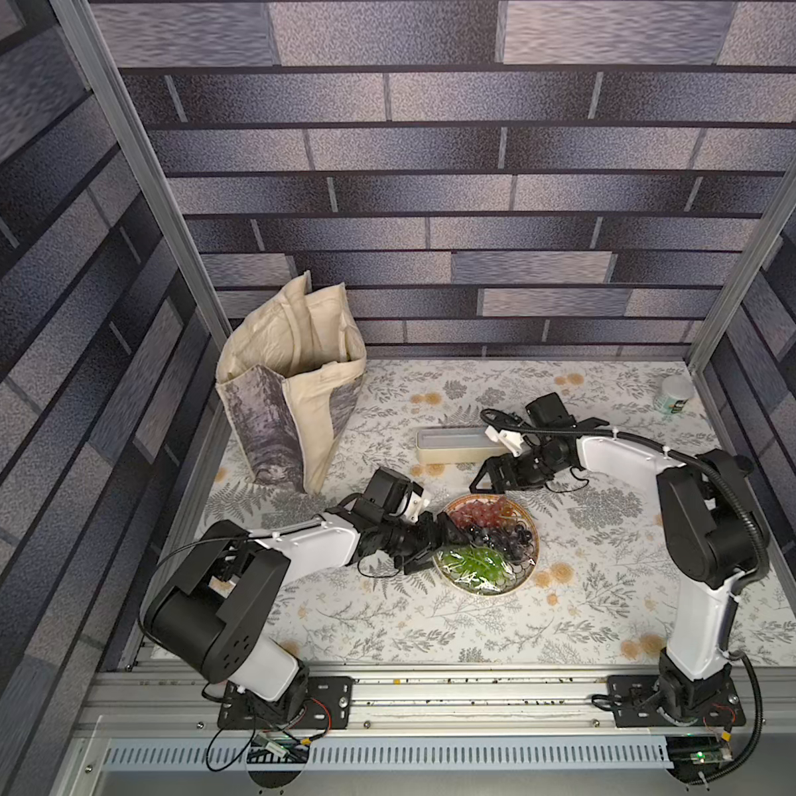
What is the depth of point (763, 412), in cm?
101.6
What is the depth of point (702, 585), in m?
0.53
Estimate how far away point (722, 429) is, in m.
1.16
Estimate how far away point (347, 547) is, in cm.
64.9
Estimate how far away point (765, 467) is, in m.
1.01
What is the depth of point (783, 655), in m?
0.81
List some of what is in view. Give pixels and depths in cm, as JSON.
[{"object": "white green small can", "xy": [676, 391], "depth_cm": 108.5}]
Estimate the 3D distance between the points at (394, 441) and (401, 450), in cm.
2.9
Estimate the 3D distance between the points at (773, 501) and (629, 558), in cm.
34.5
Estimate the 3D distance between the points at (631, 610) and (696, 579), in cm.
36.0
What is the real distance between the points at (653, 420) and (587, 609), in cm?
48.1
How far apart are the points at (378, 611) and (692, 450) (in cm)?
74.9
